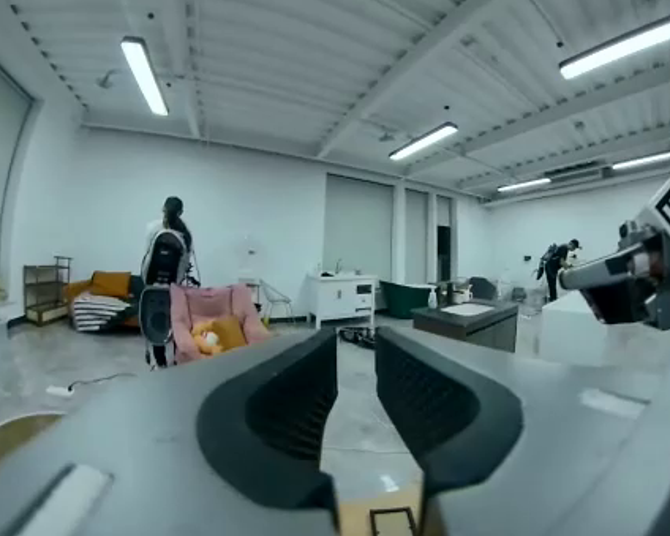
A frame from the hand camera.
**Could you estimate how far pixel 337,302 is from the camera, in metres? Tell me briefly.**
The camera's distance to pixel 337,302 comes out to 3.71 m.

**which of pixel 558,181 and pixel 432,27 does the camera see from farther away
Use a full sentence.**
Of the two, pixel 558,181 and pixel 432,27, the farther is pixel 558,181.

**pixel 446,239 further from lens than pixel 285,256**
Yes.

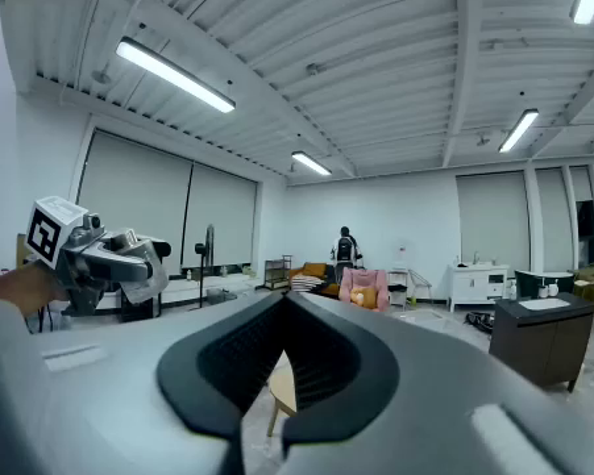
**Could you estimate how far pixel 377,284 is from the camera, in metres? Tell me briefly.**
The camera's distance to pixel 377,284 comes out to 2.65 m.

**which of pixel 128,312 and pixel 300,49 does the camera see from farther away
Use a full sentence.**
Of the two, pixel 128,312 and pixel 300,49, the farther is pixel 128,312.

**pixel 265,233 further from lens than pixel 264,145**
Yes.

